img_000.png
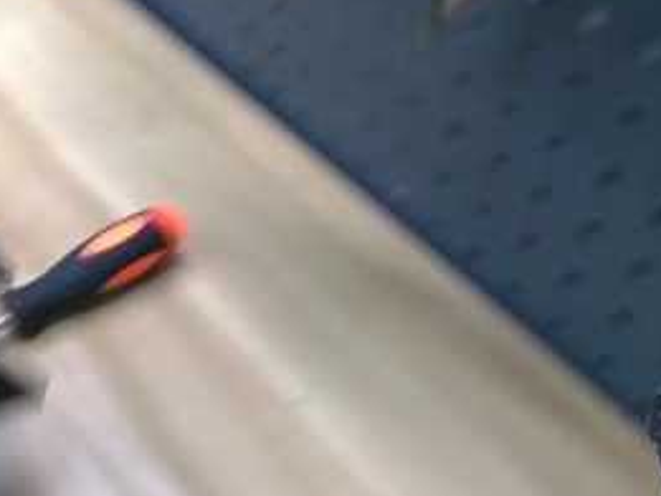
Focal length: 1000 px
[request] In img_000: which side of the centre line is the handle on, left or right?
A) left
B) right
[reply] A
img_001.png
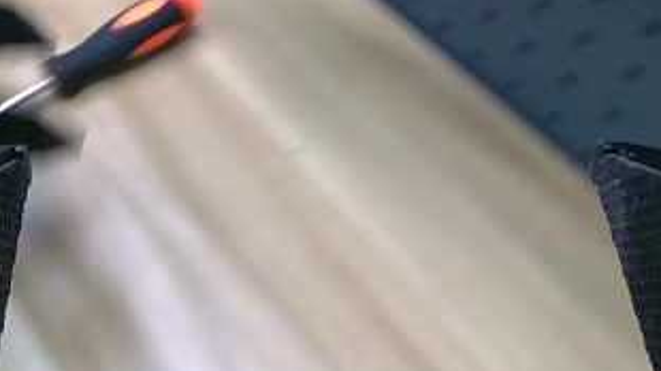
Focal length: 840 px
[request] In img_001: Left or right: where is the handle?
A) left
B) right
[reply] A
